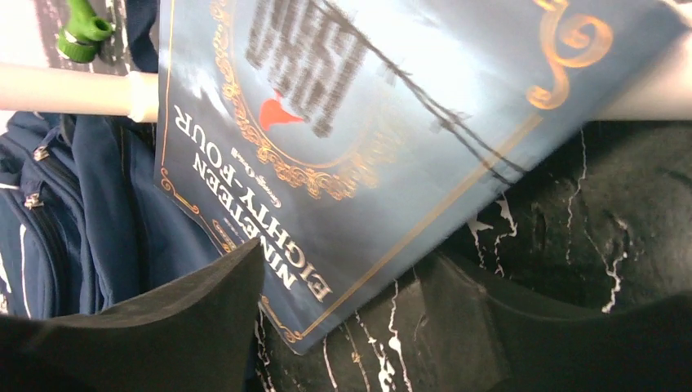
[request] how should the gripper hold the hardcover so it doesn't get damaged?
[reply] Firm, even grip, without bending the cover
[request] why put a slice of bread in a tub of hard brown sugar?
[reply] Its moisture softens the sugar
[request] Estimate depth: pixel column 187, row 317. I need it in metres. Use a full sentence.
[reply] Looking through the camera, pixel column 187, row 317 is about 0.075 meters away.
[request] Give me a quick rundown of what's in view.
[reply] A blue-grey book with gold decoration, titled Nineteen Eighty-Four, sits at an angle near the dark gripper fingers. A pale rod runs behind it, with navy zippered fabric on the left and a bright green object in the upper left corner. The surface below is black with white marble-like veins.
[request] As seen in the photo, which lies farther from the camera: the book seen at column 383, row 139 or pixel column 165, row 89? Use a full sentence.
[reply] Between the book seen at column 383, row 139 and pixel column 165, row 89, the greater distance from the camera belongs to pixel column 165, row 89.
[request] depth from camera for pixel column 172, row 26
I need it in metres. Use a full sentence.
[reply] The estimated depth of pixel column 172, row 26 from the camera is 0.153 meters.
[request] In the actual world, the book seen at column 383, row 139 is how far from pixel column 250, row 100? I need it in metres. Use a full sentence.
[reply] The book seen at column 383, row 139 and pixel column 250, row 100 sit about 0.063 meters from each other.
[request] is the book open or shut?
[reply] Shut
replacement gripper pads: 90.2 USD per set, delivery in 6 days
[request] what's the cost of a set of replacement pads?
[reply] 90.2 USD
